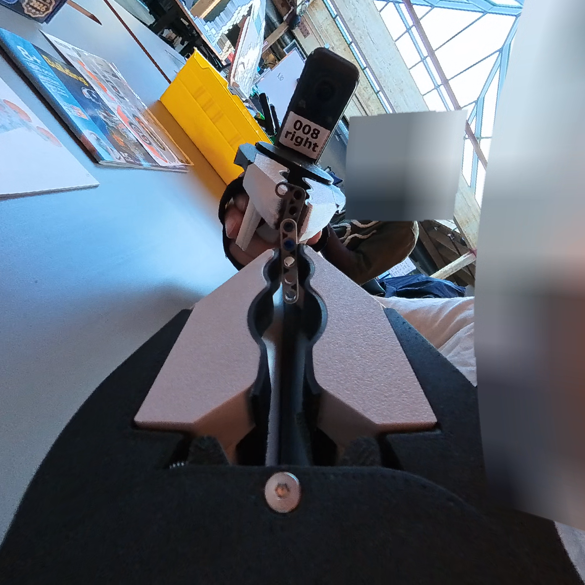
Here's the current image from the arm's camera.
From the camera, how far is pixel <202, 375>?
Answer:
7.6 cm.
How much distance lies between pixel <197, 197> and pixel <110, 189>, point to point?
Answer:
Around 16.4 cm.
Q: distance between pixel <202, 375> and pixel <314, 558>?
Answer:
My estimate is 4.3 cm.
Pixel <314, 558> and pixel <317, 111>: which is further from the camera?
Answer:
Pixel <317, 111> is the farther one.
